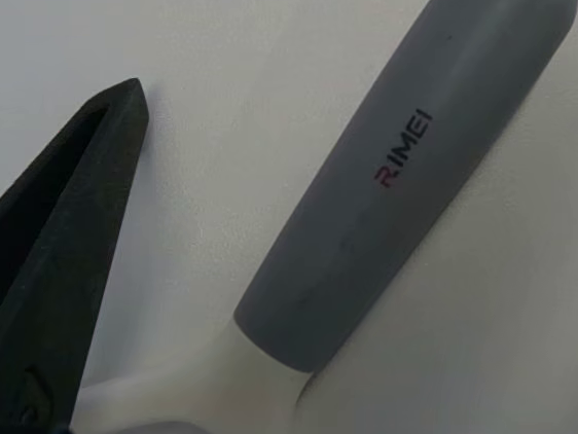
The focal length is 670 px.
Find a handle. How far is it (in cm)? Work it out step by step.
Pixel: (489, 31)
Edges: (355, 113), (461, 185)
Size in pixels = √((461 − 355)² + (185 − 113)²) = 128 px
Physical size ≈ 2.3 cm
Distance from the camera = focal length × physical size ÷ size in pixels = 670 × 2.3 ÷ 128 = 12.0 cm
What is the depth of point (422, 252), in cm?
13.2
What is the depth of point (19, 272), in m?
0.08
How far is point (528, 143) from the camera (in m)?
0.14
